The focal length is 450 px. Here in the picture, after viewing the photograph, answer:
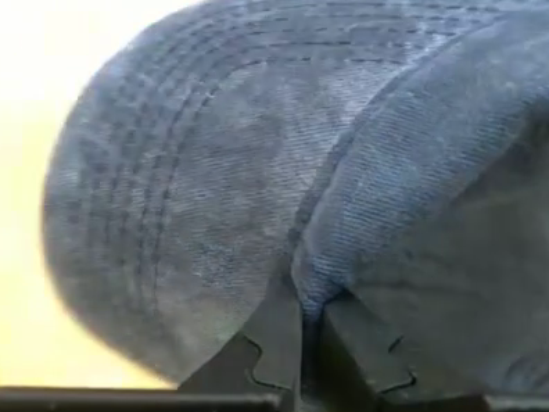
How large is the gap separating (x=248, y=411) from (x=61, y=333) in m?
0.15

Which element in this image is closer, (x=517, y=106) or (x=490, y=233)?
(x=517, y=106)

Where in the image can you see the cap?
[383, 175]

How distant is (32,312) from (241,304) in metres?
0.08

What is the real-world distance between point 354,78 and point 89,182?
8.7 cm

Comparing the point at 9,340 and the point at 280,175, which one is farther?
the point at 9,340

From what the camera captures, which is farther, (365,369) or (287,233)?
(287,233)

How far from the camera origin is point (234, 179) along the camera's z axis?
0.13m

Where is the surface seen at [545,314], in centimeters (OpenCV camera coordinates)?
(9.2, 3.7, 15.6)

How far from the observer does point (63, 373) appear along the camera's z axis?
0.16m

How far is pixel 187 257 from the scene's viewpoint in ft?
0.43

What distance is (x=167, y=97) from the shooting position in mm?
137

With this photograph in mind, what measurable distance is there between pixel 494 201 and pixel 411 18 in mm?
61

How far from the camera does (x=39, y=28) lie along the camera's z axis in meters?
0.14

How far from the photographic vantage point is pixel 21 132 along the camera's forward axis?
0.14 meters

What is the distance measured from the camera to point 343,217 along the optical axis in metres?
0.10

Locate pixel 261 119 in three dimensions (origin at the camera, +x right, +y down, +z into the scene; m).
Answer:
(-0.004, -0.025, 0.131)

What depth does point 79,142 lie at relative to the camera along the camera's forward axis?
0.14m
